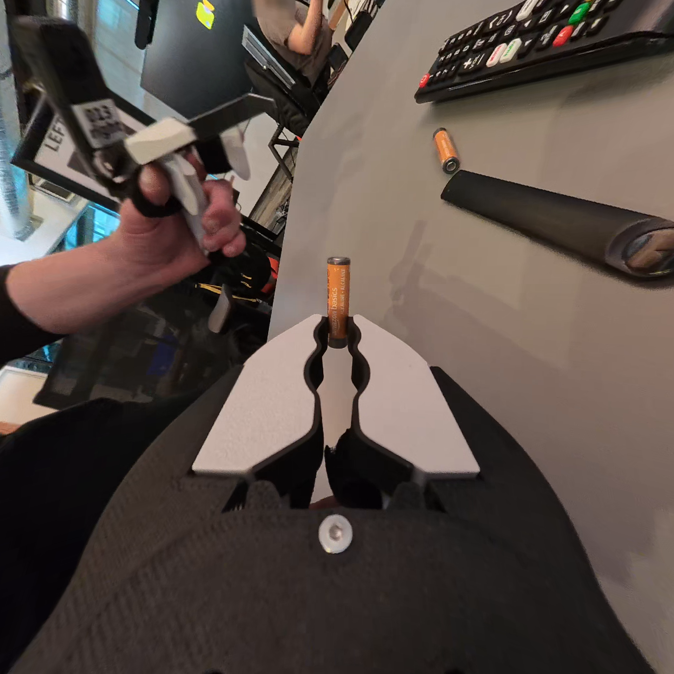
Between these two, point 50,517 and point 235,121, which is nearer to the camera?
point 50,517

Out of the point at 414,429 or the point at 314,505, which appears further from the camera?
the point at 314,505

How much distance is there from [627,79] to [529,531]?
0.18m

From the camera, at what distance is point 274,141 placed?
3569 mm

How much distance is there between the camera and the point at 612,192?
10.9cm

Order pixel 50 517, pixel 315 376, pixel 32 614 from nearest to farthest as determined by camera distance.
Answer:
pixel 315 376
pixel 32 614
pixel 50 517

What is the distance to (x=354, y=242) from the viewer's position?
10.40 inches

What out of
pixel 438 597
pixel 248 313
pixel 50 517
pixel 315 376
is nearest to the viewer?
pixel 438 597

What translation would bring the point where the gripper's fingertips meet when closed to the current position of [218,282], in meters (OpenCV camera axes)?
(-0.701, -0.311, 1.525)

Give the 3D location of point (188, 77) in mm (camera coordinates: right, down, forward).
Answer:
(-1600, -2790, 3043)

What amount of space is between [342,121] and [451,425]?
1.647 ft

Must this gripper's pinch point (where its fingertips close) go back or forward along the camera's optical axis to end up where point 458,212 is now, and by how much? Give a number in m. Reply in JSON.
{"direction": "forward", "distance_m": 0.026}

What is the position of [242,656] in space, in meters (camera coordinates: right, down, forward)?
(-0.012, 0.042, 0.037)

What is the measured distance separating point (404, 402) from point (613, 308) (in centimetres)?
8.2

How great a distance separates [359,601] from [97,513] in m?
0.23

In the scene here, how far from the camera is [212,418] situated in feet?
0.24

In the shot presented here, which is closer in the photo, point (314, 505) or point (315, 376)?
point (315, 376)

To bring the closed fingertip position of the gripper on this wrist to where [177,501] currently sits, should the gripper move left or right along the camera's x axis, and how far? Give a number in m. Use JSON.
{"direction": "left", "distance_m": 0.032}

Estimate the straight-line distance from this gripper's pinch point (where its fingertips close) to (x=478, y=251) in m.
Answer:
0.08

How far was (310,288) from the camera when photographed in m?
0.31

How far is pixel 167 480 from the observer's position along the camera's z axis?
0.06 metres

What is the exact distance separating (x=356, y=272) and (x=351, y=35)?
28.35 inches

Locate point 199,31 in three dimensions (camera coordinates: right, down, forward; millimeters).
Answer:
(-1330, -2961, 2743)

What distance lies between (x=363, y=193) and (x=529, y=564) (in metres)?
0.30

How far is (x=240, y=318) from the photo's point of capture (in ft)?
2.27

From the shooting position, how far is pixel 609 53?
117 millimetres

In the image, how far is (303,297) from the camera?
12.39 inches
